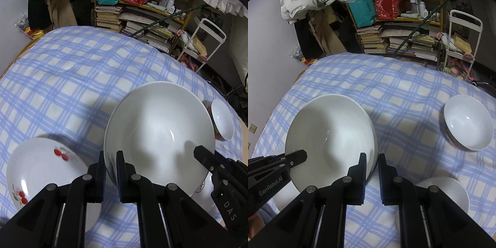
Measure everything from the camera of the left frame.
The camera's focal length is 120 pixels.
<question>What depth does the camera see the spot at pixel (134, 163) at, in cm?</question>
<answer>About 15.2 centimeters</answer>
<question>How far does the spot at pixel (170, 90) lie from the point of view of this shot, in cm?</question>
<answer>About 13.0 centimeters</answer>
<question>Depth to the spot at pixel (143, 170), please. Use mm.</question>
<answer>About 152 millimeters</answer>
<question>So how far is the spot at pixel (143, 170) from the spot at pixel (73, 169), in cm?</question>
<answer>About 10.7 centimeters</answer>
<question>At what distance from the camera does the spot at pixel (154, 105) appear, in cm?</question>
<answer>About 14.7 centimeters</answer>
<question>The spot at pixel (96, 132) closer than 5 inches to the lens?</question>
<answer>Nope</answer>
